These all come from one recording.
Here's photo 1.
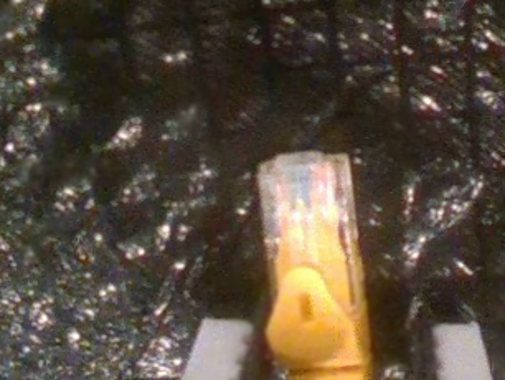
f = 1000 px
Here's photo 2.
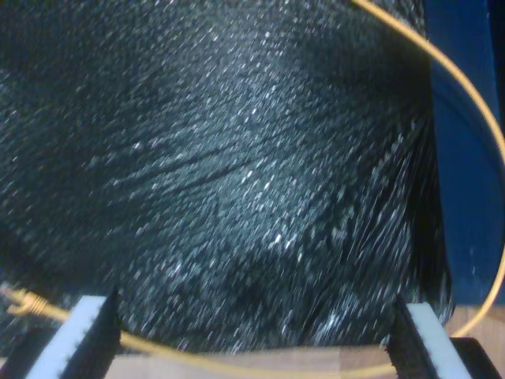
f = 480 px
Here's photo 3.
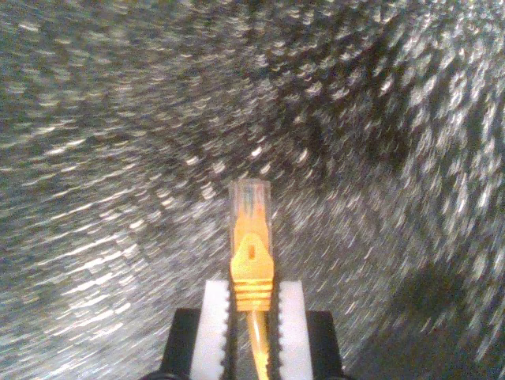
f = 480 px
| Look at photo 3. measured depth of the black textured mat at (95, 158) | 19.9 cm |
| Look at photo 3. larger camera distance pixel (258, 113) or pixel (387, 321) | Pixel (387, 321) |
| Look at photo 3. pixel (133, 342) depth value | 23.6 cm |
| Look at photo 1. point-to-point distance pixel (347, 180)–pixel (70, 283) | 4.2 cm |
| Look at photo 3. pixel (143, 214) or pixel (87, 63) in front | Pixel (87, 63) |
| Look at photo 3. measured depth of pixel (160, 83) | 18.6 cm |
